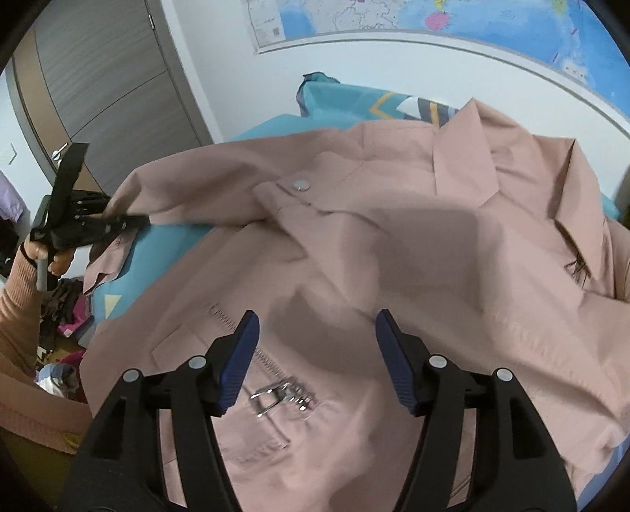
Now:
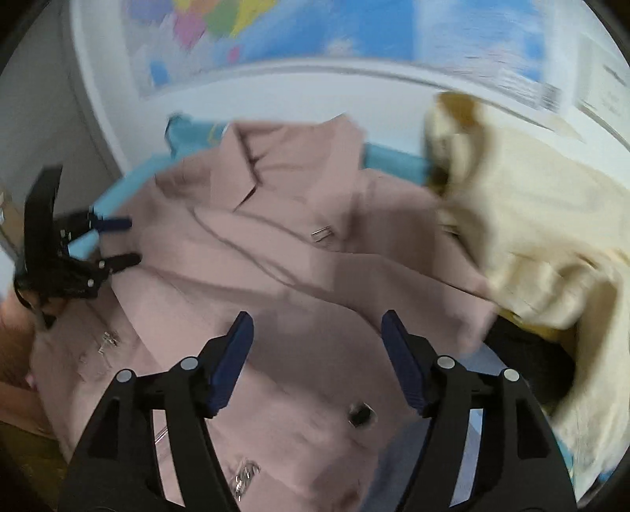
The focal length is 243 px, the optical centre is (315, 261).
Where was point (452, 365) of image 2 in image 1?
on the gripper
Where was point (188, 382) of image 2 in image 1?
on the gripper
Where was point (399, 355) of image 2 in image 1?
on the gripper
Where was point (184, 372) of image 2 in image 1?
on the gripper
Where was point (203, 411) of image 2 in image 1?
on the gripper
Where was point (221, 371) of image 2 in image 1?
on the gripper
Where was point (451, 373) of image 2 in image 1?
on the gripper
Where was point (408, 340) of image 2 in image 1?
on the gripper
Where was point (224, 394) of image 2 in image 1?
on the gripper
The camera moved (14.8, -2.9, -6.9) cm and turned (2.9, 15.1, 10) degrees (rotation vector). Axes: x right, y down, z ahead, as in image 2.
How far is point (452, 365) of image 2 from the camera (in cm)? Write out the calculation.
Match in image 1: it moves with the camera, so can't triangulate
Estimated depth ≈ 6.9 cm
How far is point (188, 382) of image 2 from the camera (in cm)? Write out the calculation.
Match in image 1: it moves with the camera, so can't triangulate
Estimated depth ≈ 6.3 cm
